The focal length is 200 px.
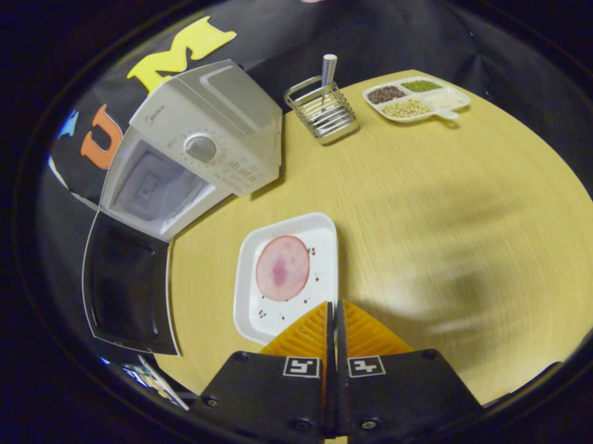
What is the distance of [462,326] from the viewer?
0.308 feet

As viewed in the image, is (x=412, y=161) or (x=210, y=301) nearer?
(x=412, y=161)

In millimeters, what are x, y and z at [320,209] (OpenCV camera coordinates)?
(29, -17, 236)

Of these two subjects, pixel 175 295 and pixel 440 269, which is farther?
pixel 175 295

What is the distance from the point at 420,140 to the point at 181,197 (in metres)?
0.50

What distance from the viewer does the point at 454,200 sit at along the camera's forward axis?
0.14m

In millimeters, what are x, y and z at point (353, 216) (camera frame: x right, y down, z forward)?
(61, -7, 206)

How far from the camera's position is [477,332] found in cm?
8.1

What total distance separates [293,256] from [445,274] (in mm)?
157

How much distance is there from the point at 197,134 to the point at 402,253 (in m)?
0.28

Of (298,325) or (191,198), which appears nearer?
(298,325)

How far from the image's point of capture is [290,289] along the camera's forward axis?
19.9 centimetres

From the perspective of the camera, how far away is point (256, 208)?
0.31 metres

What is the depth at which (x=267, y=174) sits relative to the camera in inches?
11.50

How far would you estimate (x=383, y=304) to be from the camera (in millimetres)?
146

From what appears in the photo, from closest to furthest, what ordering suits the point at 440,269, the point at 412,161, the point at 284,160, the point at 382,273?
1. the point at 440,269
2. the point at 382,273
3. the point at 412,161
4. the point at 284,160

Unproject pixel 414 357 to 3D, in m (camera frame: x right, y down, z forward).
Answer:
(0.048, 0.069, 0.054)

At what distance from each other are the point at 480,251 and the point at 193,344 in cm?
47.7

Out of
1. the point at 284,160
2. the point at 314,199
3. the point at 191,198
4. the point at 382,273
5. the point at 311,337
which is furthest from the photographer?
the point at 191,198

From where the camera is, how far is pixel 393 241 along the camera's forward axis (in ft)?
0.55

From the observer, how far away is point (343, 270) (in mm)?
185

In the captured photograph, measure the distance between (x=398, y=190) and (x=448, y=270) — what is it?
107 mm

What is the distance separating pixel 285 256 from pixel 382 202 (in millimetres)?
127
